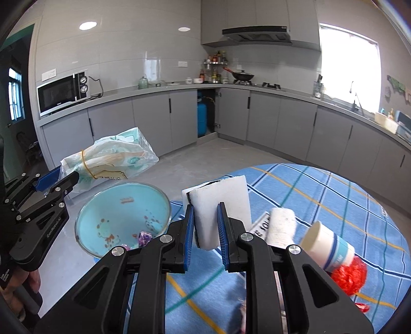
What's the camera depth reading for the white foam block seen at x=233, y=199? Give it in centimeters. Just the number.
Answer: 13.1
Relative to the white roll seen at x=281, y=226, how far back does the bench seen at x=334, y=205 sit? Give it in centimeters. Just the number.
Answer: 4.4
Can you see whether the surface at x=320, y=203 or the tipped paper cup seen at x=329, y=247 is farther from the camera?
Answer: surface at x=320, y=203
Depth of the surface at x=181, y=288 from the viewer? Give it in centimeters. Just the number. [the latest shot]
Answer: 15.2
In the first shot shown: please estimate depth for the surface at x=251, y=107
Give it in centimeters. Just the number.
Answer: 174.9
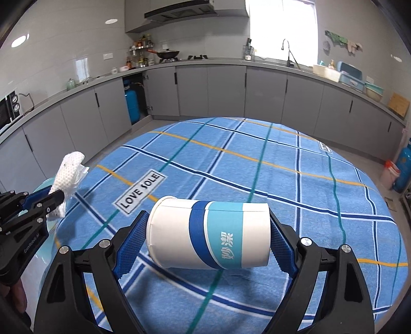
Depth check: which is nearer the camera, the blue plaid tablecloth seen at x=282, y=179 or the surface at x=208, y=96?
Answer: blue plaid tablecloth seen at x=282, y=179
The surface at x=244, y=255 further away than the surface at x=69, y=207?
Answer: No
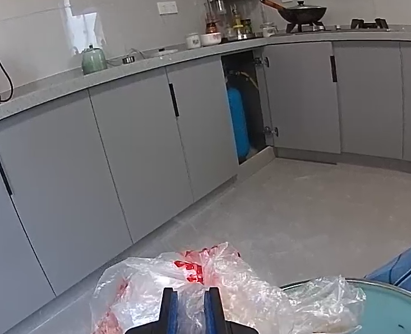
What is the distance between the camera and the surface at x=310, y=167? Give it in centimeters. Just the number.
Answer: 201.3
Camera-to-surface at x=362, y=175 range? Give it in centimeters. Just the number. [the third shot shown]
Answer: 180.8
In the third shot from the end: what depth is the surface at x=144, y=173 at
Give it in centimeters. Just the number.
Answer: 147.5
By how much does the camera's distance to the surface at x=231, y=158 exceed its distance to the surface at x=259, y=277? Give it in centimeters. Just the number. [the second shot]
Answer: 16.5
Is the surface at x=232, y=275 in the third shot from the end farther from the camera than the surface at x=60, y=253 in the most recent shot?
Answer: No
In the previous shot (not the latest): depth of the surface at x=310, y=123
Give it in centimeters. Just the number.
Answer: 143.0
